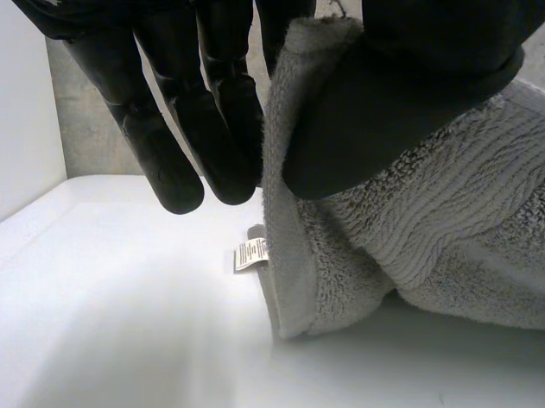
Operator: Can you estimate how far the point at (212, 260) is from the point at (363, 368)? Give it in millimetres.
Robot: 191
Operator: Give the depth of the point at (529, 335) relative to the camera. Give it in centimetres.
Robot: 27.1
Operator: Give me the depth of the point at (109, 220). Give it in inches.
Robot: 17.5
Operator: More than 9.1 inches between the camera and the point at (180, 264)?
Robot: yes
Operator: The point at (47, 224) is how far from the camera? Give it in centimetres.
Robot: 42.4
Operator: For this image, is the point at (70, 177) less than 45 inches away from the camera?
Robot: yes
